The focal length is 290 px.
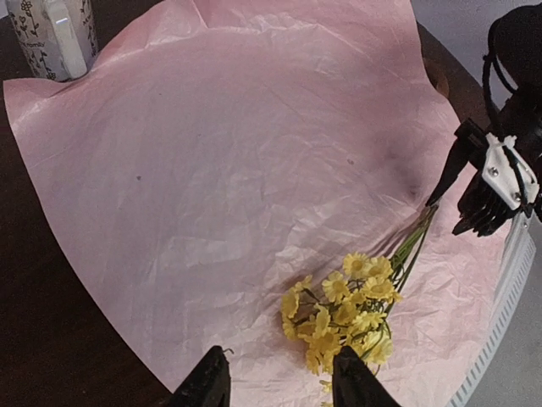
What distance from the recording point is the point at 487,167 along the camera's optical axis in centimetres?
16.4

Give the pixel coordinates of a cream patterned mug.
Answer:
(52, 38)

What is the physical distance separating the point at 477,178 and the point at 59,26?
1.130 ft

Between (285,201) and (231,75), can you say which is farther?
(231,75)

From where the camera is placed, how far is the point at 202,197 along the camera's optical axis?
233mm

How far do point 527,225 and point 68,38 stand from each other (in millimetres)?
661

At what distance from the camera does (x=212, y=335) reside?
0.638 feet

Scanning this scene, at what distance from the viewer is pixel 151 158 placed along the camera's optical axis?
0.763 feet

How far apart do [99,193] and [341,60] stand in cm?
33.4

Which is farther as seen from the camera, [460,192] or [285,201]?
[460,192]

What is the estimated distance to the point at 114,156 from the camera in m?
0.224

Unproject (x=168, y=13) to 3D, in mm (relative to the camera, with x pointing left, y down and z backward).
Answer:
(132, -239, -271)

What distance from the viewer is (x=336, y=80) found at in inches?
13.26

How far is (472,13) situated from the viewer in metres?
0.463

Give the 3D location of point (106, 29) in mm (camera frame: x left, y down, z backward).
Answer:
(230, -245, -280)

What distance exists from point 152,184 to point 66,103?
14.8 cm

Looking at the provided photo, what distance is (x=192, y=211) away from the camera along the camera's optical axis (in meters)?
0.226

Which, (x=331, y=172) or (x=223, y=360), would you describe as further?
(x=331, y=172)
